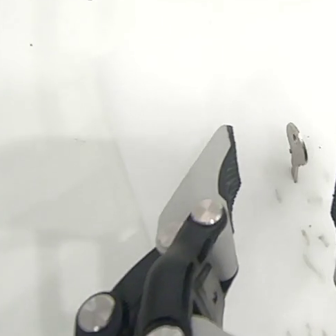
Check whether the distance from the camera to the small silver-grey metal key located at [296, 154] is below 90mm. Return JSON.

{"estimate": false}

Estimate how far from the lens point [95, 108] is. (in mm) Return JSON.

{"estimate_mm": 157}

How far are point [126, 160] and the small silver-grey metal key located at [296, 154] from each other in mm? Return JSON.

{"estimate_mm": 79}

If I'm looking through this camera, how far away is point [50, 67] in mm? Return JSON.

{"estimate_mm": 158}

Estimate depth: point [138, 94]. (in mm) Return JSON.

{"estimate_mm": 156}

